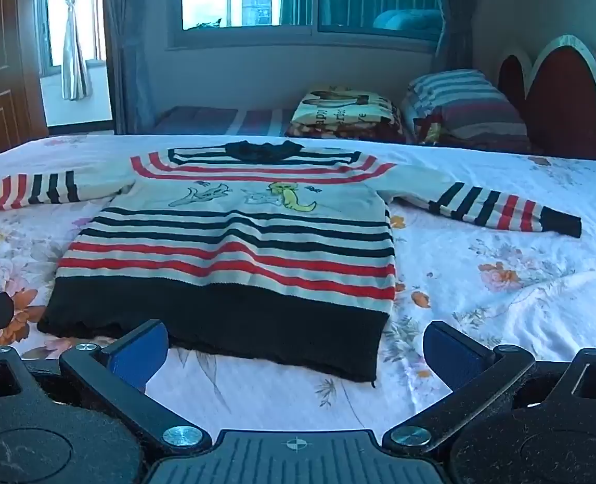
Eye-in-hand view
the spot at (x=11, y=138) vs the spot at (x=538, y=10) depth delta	0.466 meters.
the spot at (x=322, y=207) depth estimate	0.570 meters.
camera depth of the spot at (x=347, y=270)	0.442 meters.
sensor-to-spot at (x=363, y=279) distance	0.430 meters.
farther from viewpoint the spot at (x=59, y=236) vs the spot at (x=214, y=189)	The spot at (x=214, y=189).
